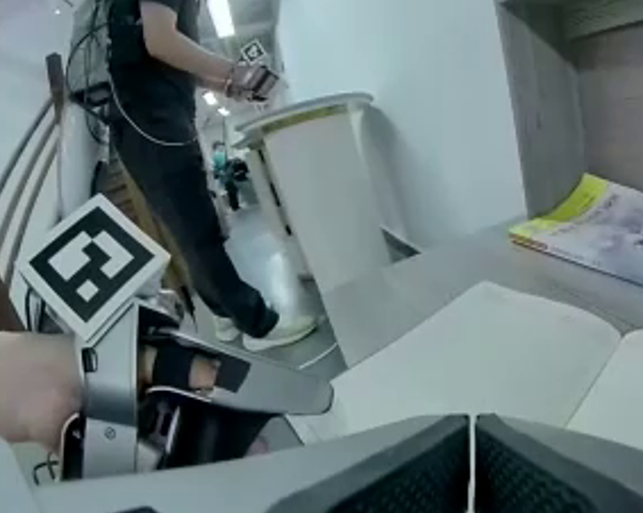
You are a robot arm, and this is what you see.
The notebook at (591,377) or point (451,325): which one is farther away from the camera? Point (451,325)
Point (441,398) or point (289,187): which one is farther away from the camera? Point (289,187)
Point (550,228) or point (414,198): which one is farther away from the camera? Point (414,198)
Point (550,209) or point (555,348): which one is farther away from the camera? Point (550,209)
